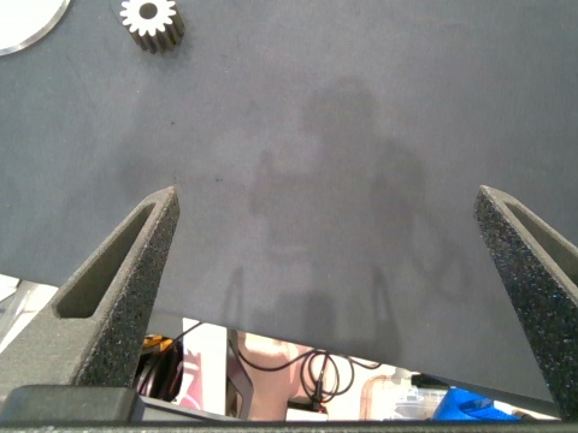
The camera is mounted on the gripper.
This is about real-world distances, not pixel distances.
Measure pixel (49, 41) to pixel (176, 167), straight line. 0.154 m
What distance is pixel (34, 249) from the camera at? 0.293 m
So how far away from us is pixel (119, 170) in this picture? 0.302 m
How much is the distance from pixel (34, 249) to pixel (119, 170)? 0.087 m
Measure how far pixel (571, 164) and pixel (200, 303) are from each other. 0.303 m
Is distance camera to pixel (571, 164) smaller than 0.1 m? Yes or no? No
